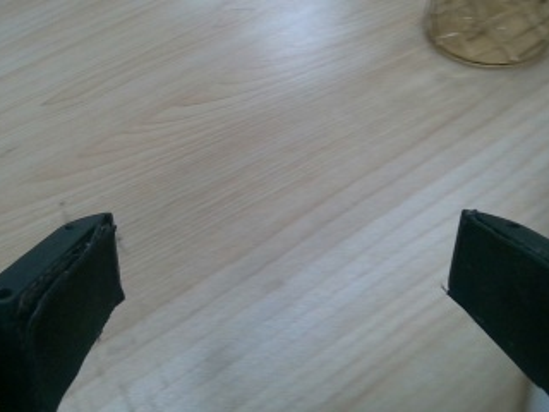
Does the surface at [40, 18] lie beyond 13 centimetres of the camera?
yes
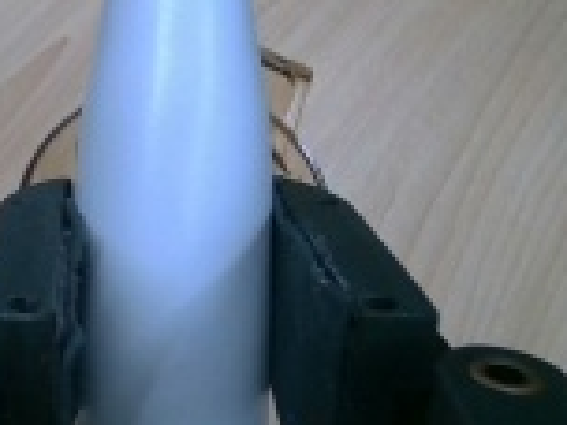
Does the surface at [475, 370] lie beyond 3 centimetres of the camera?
yes
